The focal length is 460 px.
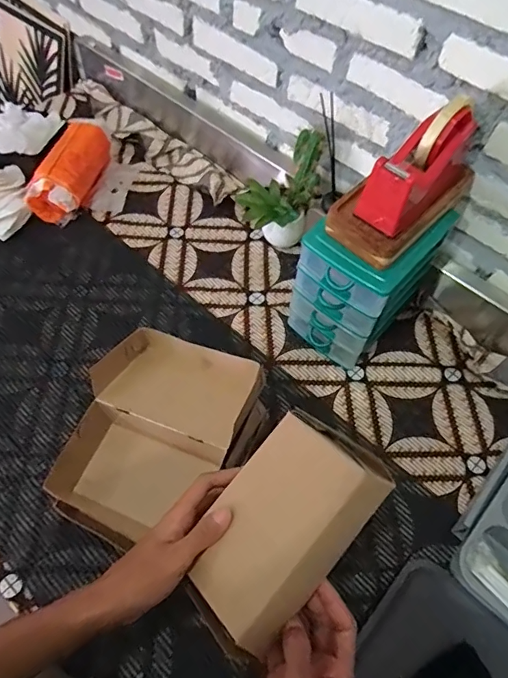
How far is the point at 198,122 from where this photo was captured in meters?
0.96

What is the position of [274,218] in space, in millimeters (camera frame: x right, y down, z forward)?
(36, -207, 793)

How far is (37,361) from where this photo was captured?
0.70m

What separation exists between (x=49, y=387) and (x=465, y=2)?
0.72 m

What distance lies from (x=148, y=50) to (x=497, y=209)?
743mm

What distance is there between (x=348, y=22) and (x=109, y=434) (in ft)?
2.01

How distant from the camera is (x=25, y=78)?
121.3 centimetres

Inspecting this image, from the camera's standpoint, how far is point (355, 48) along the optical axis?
0.62 m

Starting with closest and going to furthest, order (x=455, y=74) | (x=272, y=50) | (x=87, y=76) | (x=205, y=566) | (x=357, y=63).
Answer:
(x=205, y=566) < (x=455, y=74) < (x=357, y=63) < (x=272, y=50) < (x=87, y=76)

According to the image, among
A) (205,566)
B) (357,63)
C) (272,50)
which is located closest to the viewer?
(205,566)

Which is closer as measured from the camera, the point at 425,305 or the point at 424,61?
the point at 424,61

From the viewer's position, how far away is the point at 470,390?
713 millimetres

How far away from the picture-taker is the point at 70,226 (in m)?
0.84

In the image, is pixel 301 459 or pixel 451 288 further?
pixel 451 288

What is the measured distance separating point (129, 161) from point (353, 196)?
557mm

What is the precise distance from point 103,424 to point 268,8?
639mm

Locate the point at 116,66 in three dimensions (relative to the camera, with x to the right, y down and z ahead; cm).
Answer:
(-30.1, -59.6, 100.7)

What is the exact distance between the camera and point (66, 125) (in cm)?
86.9

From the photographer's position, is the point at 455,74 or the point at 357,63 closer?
the point at 455,74

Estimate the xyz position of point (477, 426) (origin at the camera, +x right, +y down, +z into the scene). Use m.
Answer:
(0.333, 0.130, 0.685)

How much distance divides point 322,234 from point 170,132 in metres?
0.59

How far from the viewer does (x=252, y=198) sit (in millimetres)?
813

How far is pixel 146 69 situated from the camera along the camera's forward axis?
95.8cm
